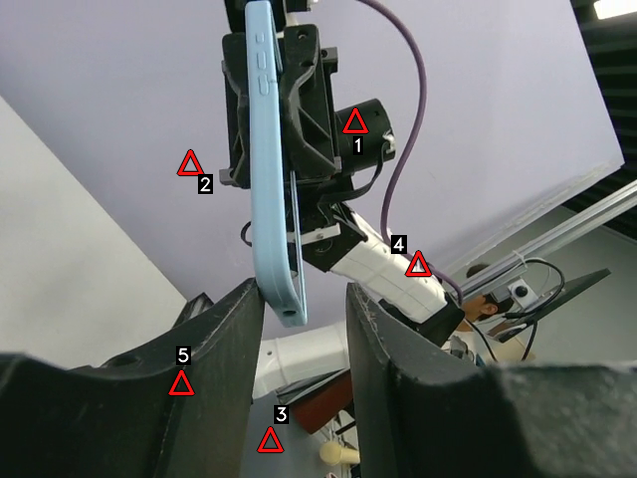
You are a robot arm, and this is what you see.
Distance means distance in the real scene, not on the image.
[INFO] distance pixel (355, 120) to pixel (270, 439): 66.1 centimeters
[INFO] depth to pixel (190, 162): 74.7 centimeters
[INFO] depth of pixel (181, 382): 6.4 centimeters
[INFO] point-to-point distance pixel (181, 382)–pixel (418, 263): 44.4 centimeters
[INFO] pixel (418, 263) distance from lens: 48.2 centimeters
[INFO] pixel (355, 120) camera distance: 32.8 centimeters
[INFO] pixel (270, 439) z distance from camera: 76.0 centimeters
